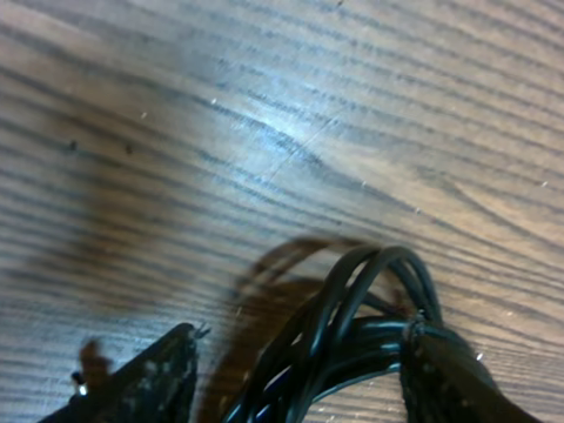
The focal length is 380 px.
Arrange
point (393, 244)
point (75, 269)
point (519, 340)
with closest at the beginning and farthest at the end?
1. point (75, 269)
2. point (393, 244)
3. point (519, 340)

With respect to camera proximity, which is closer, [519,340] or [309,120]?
[309,120]

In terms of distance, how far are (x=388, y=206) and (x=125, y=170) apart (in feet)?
0.28

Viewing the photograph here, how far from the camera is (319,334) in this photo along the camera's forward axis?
11.5cm

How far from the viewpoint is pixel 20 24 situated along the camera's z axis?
9.8 cm

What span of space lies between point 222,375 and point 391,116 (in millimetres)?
103

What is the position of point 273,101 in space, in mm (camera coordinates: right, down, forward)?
(-3, -33, 117)

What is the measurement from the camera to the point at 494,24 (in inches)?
5.25

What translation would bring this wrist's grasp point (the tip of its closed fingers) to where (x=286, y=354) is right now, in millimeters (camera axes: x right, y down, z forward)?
(-4, 11, 24)

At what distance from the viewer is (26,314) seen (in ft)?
0.35

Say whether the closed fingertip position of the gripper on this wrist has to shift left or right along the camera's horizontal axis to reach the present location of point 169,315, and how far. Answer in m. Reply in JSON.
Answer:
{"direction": "left", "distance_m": 0.039}

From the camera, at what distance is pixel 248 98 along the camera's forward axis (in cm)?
11.5

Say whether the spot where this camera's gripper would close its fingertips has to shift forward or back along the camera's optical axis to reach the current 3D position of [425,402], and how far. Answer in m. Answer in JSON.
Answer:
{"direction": "back", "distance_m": 0.021}

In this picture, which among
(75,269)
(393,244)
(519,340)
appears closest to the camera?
(75,269)

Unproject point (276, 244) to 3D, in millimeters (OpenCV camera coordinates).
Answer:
(-2, 11, 124)

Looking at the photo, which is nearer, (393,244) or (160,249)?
(160,249)

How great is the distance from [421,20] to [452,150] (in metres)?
0.05

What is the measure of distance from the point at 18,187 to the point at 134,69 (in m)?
0.04

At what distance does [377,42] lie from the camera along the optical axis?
12.3cm

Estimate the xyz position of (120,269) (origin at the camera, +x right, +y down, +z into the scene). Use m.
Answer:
(-0.046, 0.017, 0.112)

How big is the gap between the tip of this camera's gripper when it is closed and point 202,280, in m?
0.04

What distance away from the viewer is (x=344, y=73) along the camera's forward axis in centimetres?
12.1

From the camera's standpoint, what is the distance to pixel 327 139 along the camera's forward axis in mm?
123

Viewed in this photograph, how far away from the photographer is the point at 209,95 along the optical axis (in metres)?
0.11

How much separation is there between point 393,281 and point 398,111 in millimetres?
60

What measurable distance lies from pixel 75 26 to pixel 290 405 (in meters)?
0.12
